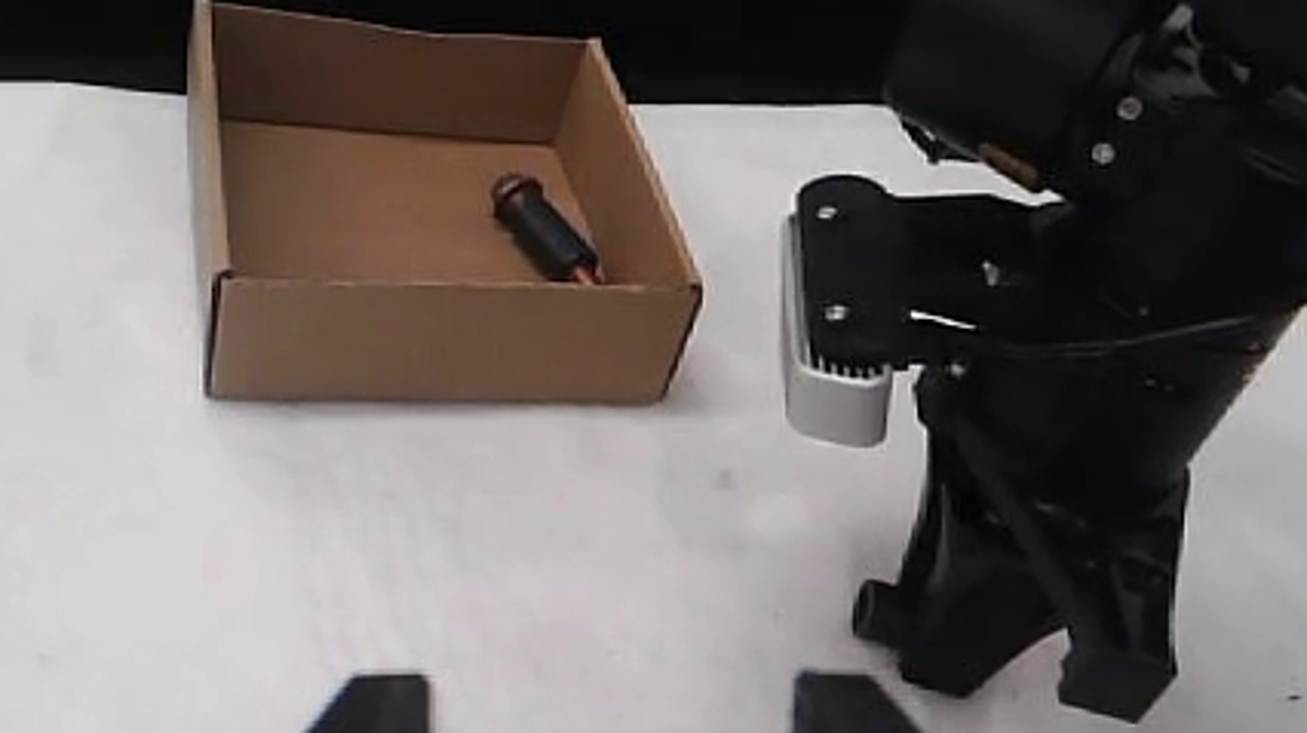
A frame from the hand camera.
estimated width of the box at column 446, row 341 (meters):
0.155
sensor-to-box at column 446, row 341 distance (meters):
0.464
